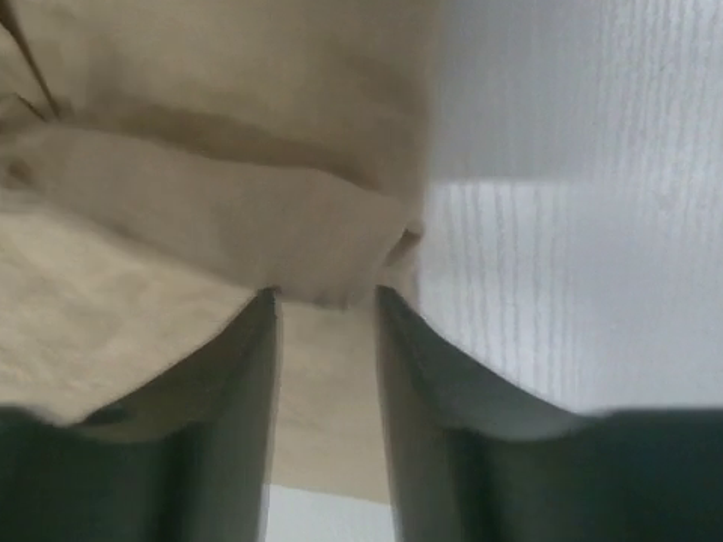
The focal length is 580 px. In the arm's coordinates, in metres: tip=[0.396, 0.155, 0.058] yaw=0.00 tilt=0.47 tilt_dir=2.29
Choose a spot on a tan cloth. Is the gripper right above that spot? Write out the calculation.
Tan cloth: at (220, 103)
Spot straight below the gripper: (384, 201)
Gap right in the image: about -0.053 m
Gap up in the image: about 0.032 m
Image right, in the arm's axes = (cos(yaw), sin(yaw)) = (cos(0.00), sin(0.00)) = (1.000, 0.000)
Image up, in the arm's axes = (-sin(yaw), cos(yaw)) = (0.000, 1.000)
Move = gap right * image right + gap up * image up = -0.053 * (1.000, 0.000) + 0.032 * (0.000, 1.000) = (-0.053, 0.032) m
Target = tip + move = (0.396, 0.155) + (-0.053, 0.032) = (0.343, 0.187) m
Length of the move = sqrt((-0.053)^2 + 0.032^2) = 0.062 m
Lined up (within 0.02 m)? 0.062 >= 0.02, so no
